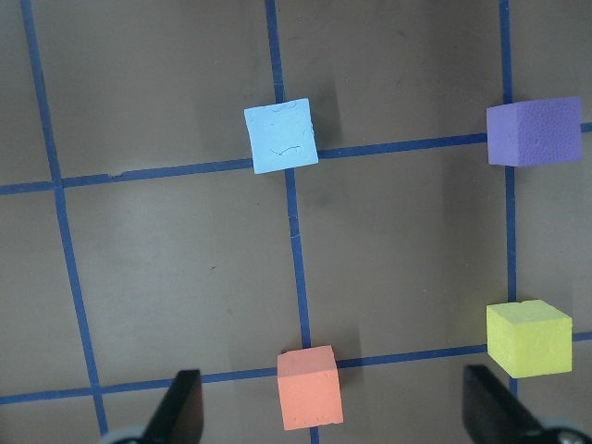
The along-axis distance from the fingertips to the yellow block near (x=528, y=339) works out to 26.4 cm.
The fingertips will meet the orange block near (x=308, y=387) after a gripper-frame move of 0.2 cm to the left, 13.8 cm down and 25.9 cm forward.
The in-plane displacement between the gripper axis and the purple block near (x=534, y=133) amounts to 20.4 cm to the right and 11.2 cm up.
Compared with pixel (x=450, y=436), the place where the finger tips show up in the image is higher.
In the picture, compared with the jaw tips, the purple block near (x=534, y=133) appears higher.
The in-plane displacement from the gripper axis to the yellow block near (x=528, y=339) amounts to 21.9 cm to the right and 8.9 cm down.
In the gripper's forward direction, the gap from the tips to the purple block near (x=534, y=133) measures 24.9 cm.
